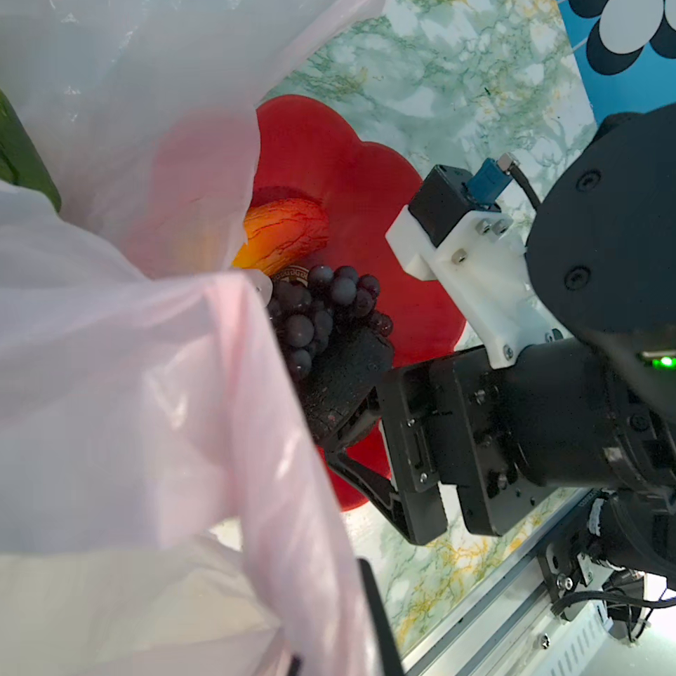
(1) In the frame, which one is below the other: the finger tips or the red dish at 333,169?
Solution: the finger tips
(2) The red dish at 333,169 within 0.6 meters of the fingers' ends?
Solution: yes
